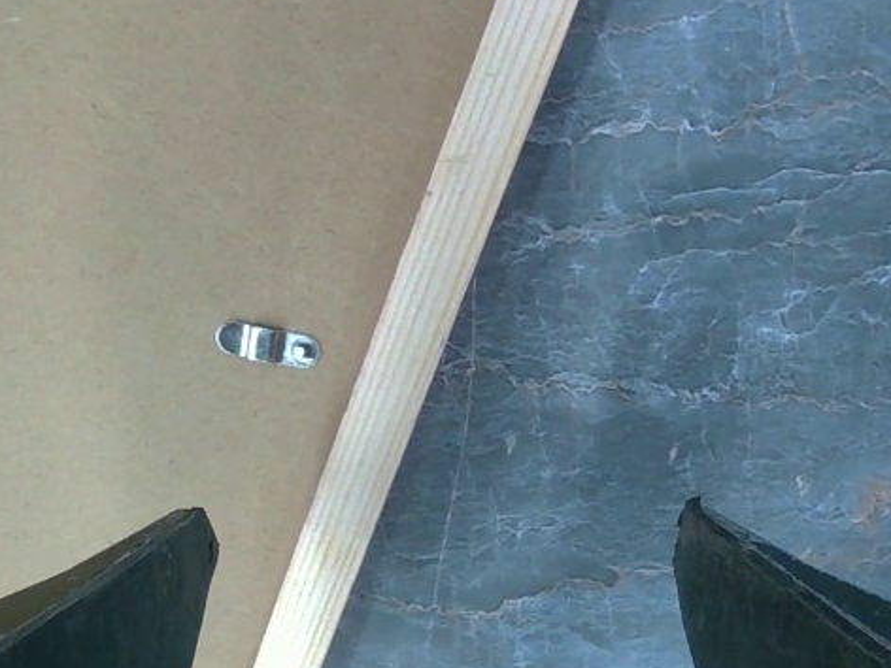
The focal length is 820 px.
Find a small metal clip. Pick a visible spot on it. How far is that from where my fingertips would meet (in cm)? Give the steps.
Where the fingertips would meet: at (440, 525), depth ≈ 15.0 cm
Small metal clip: at (261, 344), depth ≈ 18.9 cm
Ahead = object depth - fingertip depth = 18.9 - 15.0 = 3.9 cm
Right of the fingertips ≈ -4.2 cm
Down from the fingertips ≈ -3.7 cm
Distance = √(ahead² + right² + down²) = √(3.9² + (-4.2)² + (-3.7)²) = 6.8 cm
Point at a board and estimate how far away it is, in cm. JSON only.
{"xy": [4, 176], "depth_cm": 18.4}
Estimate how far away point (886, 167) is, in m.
0.18
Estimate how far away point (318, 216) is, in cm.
18.6
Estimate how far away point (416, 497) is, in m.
0.20
